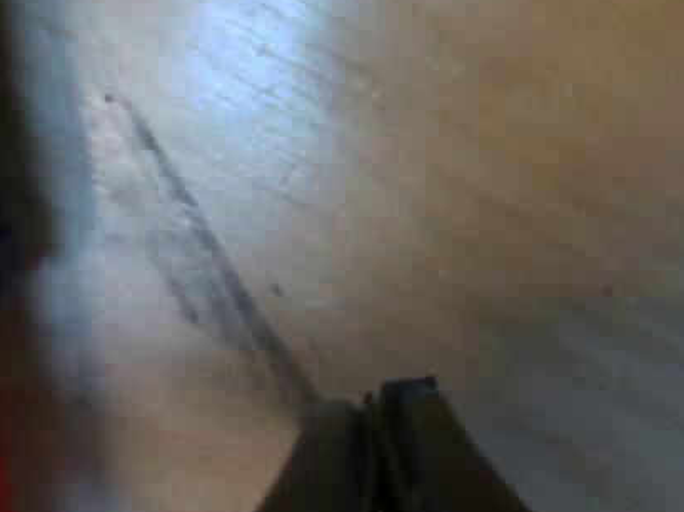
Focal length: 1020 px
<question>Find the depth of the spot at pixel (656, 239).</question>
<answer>14.0 cm</answer>
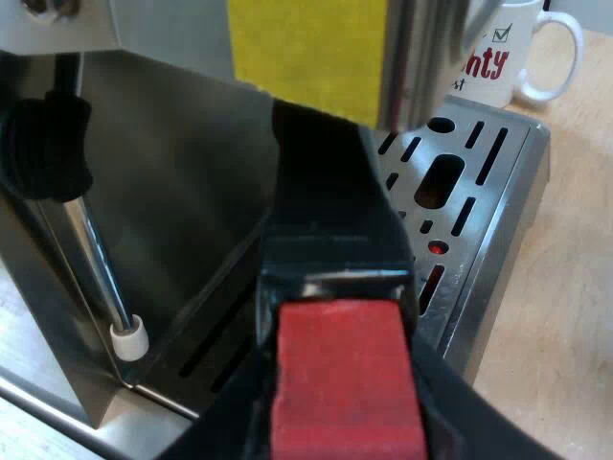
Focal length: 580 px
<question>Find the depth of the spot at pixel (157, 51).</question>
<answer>8.5 cm</answer>
